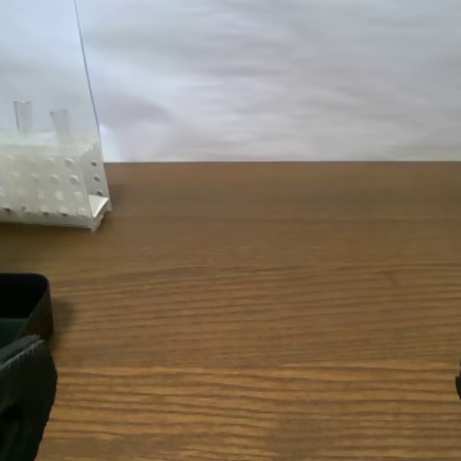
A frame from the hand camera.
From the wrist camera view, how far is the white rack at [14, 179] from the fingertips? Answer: It measures 0.442 metres.
